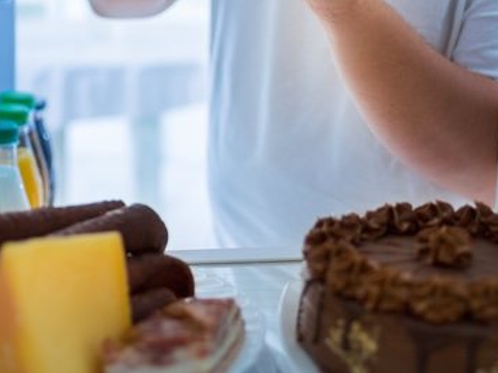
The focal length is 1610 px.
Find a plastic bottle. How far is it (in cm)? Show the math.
Location: (34, 139)
Edges: (16, 91), (54, 202)
Span in the image = √((54 - 16)² + (202 - 91)²) = 117 px
Real span ≈ 13.8 cm
Distance from the camera = focal length × real span / span in the image = 1610 × 13.8 / 117 = 189.9 cm
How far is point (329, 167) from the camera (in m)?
2.064
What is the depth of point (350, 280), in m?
1.237
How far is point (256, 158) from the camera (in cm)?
211.7
